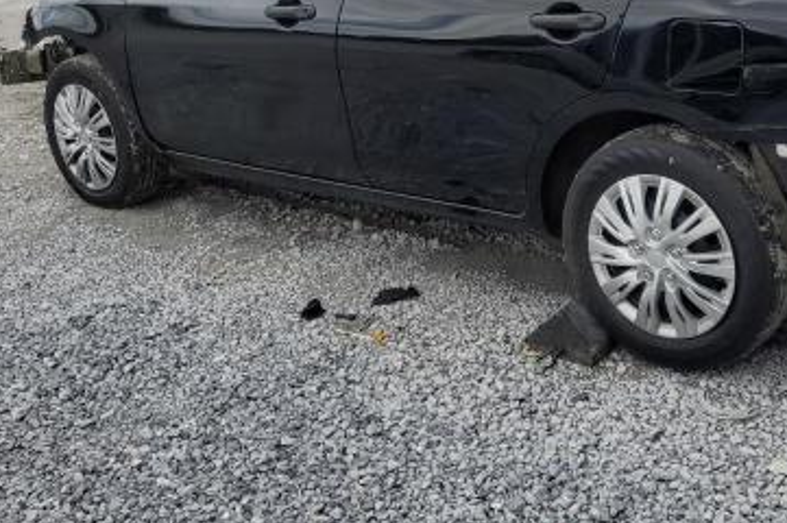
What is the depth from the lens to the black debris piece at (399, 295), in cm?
432.2
